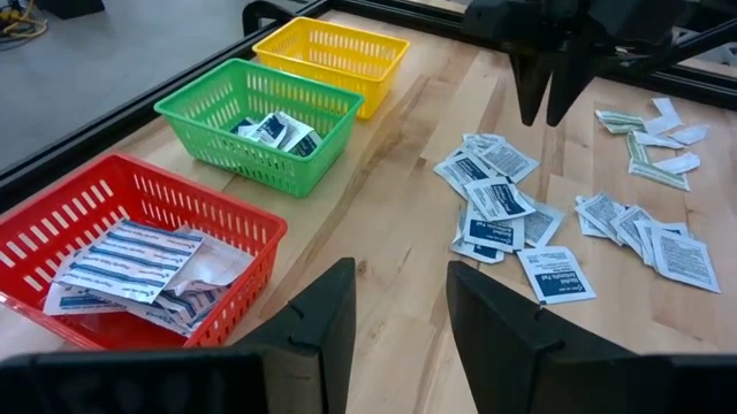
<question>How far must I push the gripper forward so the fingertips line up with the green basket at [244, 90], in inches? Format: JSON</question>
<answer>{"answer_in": 12.5}</answer>
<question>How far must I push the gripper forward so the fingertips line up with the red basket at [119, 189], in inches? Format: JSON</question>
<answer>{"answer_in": 6.5}</answer>
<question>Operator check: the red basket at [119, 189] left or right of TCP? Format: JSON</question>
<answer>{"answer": "left"}</answer>
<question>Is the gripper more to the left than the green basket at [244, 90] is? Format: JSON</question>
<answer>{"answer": false}</answer>
